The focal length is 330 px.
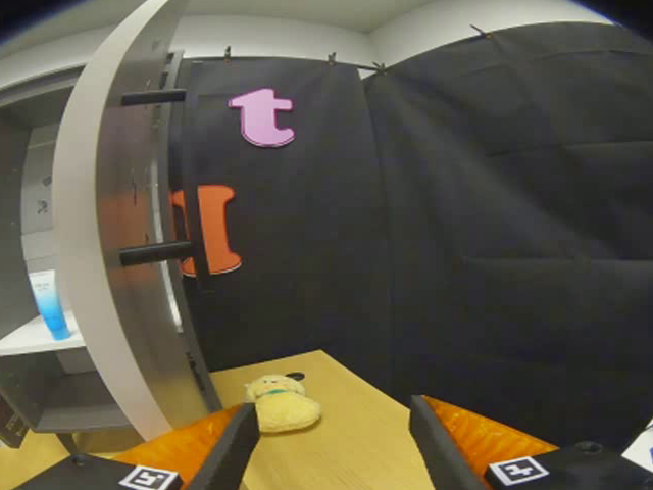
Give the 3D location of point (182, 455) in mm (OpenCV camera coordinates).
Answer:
(-50, 79, 84)

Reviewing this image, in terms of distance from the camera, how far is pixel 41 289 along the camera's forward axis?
374 mm

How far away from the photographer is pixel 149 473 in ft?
0.21

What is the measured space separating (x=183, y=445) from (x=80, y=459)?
4.2 cm

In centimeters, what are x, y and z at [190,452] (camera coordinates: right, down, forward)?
(-4.8, 8.0, 8.7)

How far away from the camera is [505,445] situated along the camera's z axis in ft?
0.27

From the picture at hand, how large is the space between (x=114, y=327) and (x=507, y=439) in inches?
5.65

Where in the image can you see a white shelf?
(26, 340)

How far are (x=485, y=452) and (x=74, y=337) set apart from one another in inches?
22.87

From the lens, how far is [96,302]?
0.297 ft

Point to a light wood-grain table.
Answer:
(321, 485)

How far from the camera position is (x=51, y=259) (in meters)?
0.59

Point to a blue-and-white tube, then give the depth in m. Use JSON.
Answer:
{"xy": [50, 306], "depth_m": 0.382}

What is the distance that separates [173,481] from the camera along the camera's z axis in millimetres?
62

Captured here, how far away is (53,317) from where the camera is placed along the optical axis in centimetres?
38.5

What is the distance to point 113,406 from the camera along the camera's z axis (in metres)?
0.53
